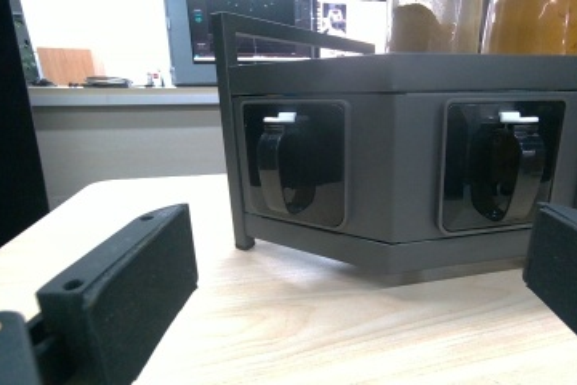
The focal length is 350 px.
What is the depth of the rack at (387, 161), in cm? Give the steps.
Real size ≈ 10.7 cm
Edge pixels: (424, 269), (445, 55)
Size in the image = √((445 - 424)² + (269 - 55)²) = 215 px
Distance from the camera = focal length × real size / size in the image = 350 × 10.7 / 215 = 17.4 cm
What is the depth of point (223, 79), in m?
0.210
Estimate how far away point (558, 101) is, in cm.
18.2
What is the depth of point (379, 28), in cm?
186.6
